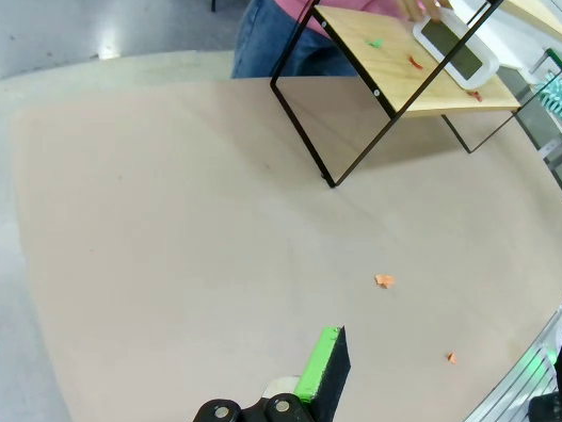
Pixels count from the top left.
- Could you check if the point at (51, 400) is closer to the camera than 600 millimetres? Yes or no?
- No.
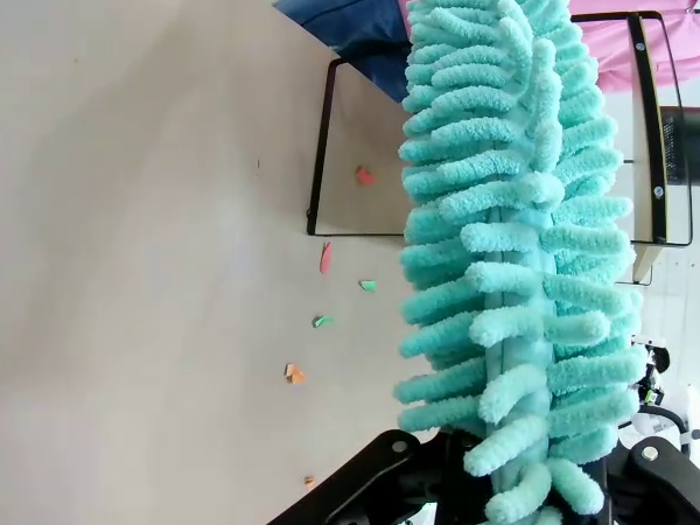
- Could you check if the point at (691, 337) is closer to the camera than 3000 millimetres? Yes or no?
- Yes.
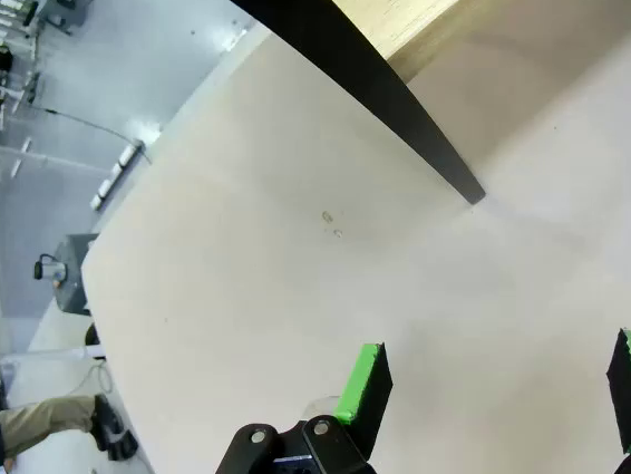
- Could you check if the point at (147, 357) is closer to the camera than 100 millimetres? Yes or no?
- No.
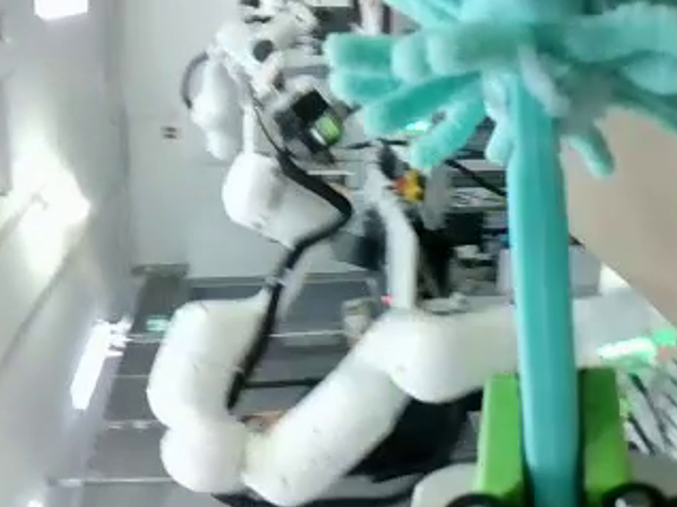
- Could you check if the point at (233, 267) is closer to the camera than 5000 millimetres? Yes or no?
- No.
